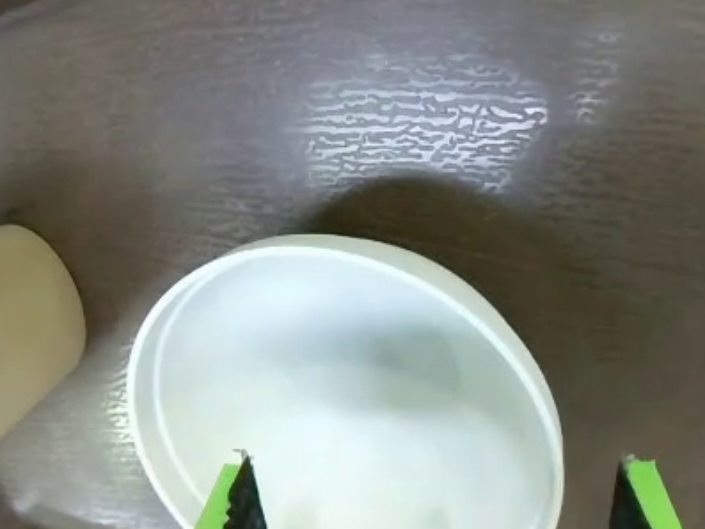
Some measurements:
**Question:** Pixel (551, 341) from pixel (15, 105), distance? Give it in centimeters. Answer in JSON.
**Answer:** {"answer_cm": 20.5}

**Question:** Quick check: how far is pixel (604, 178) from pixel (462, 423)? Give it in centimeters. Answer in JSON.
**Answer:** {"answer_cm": 7.8}

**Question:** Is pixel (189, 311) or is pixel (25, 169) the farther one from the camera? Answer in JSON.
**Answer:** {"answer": "pixel (25, 169)"}

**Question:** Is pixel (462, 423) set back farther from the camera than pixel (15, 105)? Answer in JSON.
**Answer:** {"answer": false}

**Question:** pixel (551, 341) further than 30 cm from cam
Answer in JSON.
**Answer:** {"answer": false}

